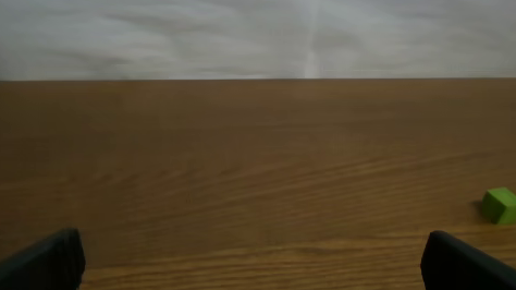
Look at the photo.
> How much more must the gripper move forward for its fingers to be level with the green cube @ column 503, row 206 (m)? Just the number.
0.23
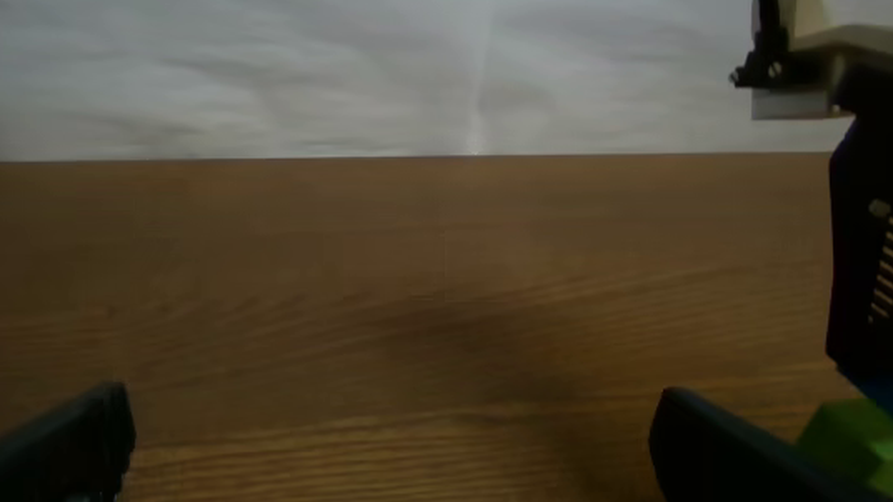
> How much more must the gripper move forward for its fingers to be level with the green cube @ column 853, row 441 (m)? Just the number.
0.09
